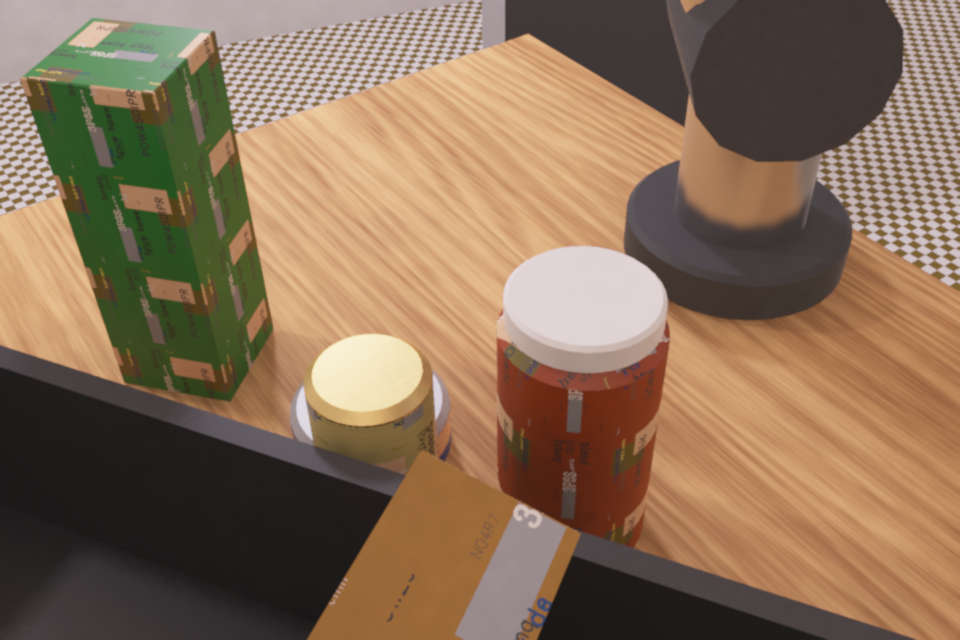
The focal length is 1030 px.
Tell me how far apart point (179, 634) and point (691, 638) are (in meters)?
0.243

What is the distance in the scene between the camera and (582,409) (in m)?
0.420

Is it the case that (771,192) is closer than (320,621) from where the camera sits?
No

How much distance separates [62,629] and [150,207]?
0.672 feet

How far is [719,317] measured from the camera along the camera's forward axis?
25.27 inches

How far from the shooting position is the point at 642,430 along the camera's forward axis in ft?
1.456

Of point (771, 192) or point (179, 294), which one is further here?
point (771, 192)

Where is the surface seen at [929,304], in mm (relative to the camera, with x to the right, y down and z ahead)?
(284, -10, 650)

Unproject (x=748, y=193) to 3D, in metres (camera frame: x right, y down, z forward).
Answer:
(0.159, -0.075, 0.610)

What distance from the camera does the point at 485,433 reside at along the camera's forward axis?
57.4 cm

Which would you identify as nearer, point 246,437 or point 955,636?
point 246,437

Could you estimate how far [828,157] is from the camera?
230.1 cm

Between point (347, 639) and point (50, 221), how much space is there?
1.839 feet

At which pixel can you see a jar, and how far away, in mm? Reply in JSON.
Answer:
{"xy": [581, 388], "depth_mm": 413}

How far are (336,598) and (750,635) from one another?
0.530 ft

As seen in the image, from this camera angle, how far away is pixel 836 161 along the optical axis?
2289 millimetres

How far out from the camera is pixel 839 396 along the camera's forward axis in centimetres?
59.1

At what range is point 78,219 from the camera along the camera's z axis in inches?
20.72
